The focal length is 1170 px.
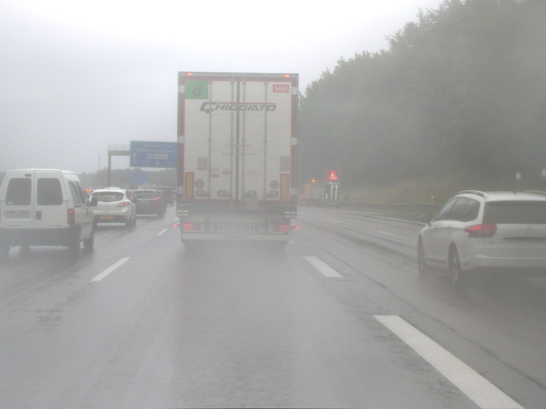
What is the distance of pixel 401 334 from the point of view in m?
12.3

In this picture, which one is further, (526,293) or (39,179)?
(39,179)

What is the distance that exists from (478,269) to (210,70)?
10167 mm

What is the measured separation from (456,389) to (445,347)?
7.67 ft

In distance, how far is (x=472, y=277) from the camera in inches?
638

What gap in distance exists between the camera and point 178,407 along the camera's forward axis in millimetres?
24623

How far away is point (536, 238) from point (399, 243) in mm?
9058

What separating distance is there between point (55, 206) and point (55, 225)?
404 mm

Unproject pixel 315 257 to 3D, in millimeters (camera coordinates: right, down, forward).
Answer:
(905, 1118, 24921)

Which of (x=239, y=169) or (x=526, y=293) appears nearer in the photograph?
(x=526, y=293)

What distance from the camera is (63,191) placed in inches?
977

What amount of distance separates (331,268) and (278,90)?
4.91m

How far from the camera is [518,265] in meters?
15.9

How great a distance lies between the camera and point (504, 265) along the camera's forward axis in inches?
625

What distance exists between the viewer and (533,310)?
15821mm

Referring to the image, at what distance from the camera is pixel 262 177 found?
2492 centimetres

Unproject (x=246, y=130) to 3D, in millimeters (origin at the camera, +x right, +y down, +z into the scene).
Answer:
(-558, -1582, 24925)

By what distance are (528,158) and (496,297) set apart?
202 feet

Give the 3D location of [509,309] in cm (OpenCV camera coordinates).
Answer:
(319, 141, 1587)

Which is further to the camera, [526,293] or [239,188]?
[239,188]

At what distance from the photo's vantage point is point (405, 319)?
13.7 meters
